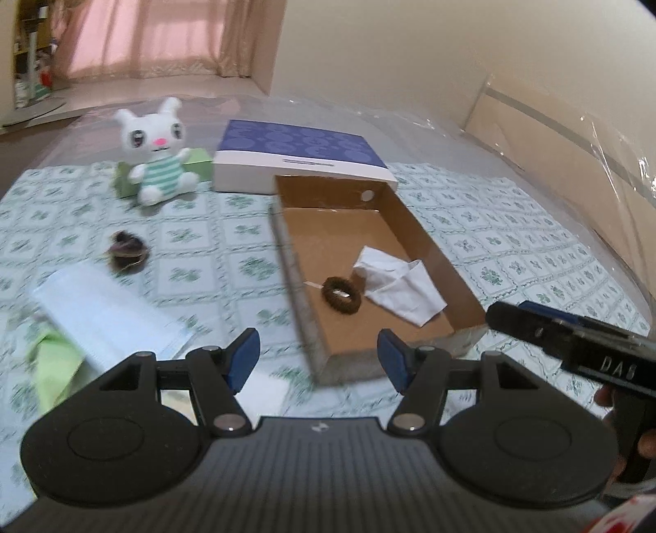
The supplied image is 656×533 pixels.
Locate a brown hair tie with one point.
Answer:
(342, 294)

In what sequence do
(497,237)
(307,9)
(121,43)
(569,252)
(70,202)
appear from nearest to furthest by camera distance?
(70,202) < (497,237) < (569,252) < (307,9) < (121,43)

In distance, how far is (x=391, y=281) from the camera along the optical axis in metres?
0.399

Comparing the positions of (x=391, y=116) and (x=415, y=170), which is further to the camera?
(x=391, y=116)

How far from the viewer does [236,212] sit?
19.66 inches

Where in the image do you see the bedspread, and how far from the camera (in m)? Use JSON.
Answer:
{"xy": [205, 246], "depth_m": 0.421}

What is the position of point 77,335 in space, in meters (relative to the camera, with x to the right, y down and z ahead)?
(-0.227, 0.071, 0.213)

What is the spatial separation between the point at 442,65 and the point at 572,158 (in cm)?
84.4

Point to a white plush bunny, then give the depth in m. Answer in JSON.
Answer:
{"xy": [158, 152], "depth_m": 0.427}

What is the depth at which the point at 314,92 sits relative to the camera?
1262 millimetres

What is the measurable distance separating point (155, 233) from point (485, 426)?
46.9cm

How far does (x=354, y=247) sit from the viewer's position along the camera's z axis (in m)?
0.487

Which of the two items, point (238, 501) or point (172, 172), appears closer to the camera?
point (238, 501)

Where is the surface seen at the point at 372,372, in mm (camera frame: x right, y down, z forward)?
(55, 118, 302)

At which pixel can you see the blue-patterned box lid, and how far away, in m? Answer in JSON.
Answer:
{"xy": [304, 158], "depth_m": 0.573}

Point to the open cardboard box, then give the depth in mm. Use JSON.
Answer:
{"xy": [427, 242], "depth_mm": 446}

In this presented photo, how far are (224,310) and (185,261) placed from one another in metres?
0.103

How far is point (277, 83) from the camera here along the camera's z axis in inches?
46.67

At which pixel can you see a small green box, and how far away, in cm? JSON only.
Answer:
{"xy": [201, 158], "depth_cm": 54.0}

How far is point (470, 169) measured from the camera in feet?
3.243

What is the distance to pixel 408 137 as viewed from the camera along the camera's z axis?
3.533ft

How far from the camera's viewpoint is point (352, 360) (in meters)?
0.273

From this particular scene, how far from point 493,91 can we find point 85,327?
203.9 cm
